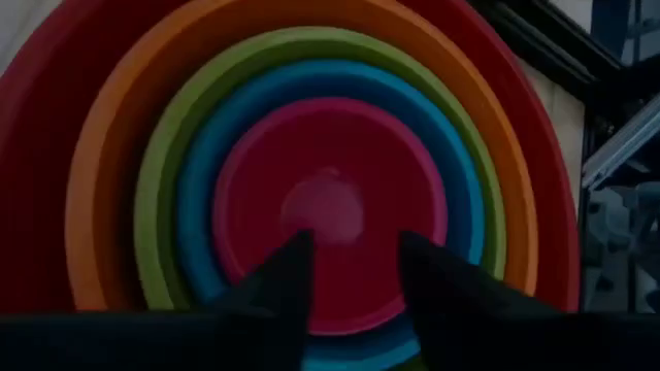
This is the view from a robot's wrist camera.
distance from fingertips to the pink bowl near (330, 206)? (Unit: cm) ~6.1 cm
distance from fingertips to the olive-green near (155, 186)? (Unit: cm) ~7.6 cm
